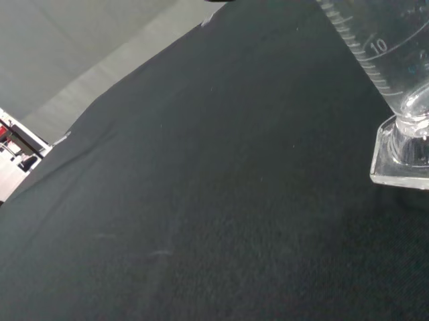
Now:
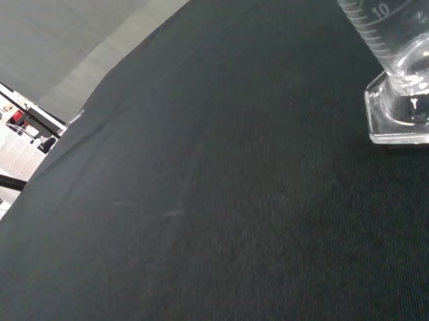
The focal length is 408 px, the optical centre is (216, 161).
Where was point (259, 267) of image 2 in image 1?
out of view
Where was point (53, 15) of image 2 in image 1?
[48, 36]
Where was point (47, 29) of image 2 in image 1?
[40, 49]
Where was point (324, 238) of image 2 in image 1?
[333, 300]
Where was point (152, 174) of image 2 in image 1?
[140, 207]
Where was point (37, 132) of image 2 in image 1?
[18, 149]
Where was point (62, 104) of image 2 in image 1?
[47, 124]
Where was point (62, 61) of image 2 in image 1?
[51, 81]
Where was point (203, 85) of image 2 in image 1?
[199, 119]
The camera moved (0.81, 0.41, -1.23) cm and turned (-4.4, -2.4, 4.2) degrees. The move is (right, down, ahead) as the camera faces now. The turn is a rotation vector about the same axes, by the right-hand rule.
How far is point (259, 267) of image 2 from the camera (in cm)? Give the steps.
Match in image 1: out of view, so can't triangulate
Estimated depth: about 16.3 cm
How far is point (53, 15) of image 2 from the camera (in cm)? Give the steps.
Match in image 1: (48, 36)
Lens distortion: small
Corrected for the turn = (48, 36) rotated by (4.4, 2.4, -4.2) degrees = (54, 16)
Parallax in x = 54 - 53 = 1 px, too small to triangulate
Estimated depth: about 185.6 cm
